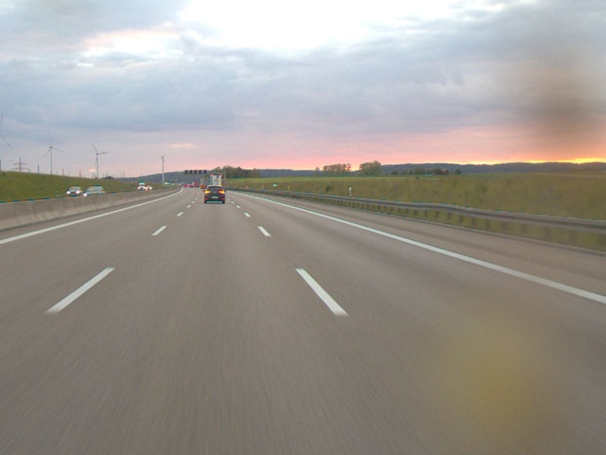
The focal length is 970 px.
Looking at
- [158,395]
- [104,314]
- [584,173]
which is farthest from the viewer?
[584,173]

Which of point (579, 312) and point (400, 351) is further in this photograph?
point (579, 312)

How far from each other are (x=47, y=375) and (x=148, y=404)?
53.3 inches

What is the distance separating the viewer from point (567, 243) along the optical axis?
2578 centimetres

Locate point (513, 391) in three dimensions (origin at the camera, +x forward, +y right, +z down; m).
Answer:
(7.52, 1.59, 1.18)

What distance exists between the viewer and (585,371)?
8.39m

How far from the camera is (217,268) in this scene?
60.1ft

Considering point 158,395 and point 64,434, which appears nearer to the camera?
point 64,434

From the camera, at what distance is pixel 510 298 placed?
45.7 feet

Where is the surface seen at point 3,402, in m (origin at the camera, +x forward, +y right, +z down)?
(6.91, -2.14, 1.20)

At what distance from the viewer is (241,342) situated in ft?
31.8

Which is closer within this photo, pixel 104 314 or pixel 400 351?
pixel 400 351

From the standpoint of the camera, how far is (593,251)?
2344cm

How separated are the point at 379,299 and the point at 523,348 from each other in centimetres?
417

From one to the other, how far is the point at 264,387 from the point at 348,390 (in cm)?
64

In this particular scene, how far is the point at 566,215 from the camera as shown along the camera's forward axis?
30.2 m

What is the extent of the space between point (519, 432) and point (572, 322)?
18.0ft

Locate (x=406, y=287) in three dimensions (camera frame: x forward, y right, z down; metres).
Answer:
(15.25, 1.61, 0.88)

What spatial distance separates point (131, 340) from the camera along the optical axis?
9.75 meters

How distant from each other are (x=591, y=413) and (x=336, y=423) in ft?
6.06

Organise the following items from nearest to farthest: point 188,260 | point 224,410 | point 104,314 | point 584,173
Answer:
point 224,410 < point 104,314 < point 188,260 < point 584,173

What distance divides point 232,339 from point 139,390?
266 centimetres

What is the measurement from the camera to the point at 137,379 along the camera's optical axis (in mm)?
7769
